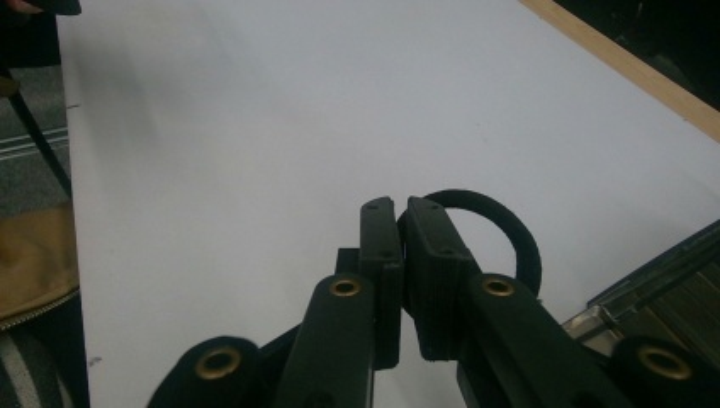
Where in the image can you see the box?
[671, 281]

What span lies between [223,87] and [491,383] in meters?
0.303

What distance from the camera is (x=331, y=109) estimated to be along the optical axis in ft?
0.991

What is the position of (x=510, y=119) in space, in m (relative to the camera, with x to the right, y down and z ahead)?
(0.132, -0.074, 0.321)

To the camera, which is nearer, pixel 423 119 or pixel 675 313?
pixel 675 313

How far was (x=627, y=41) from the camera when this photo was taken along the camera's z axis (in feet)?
5.508

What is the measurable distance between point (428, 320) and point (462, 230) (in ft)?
0.574

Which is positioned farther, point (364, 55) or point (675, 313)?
point (364, 55)

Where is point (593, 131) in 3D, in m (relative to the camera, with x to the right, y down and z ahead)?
(0.208, -0.065, 0.324)

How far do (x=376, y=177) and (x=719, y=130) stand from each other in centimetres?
35.7

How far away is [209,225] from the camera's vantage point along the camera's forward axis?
0.226m

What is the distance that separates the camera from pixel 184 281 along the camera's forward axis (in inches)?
8.01

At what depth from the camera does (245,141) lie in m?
0.270

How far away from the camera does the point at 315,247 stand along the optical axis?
22.5 cm

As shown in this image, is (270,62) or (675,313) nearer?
(675,313)

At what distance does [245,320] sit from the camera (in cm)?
19.5

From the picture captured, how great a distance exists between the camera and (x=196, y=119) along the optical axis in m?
0.278

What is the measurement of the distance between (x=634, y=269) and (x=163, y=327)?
28.7 cm
